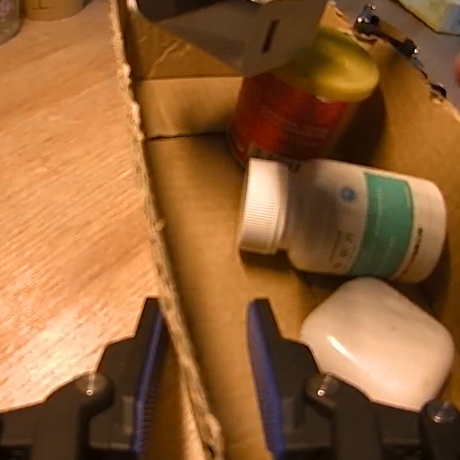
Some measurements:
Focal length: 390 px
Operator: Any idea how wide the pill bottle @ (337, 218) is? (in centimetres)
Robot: 4 centimetres.
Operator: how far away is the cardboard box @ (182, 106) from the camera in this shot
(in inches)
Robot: 8 inches.
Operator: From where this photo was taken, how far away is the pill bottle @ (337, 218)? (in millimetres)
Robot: 124 millimetres.
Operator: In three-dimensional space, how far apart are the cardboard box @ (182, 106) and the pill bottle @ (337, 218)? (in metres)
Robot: 0.12 metres.
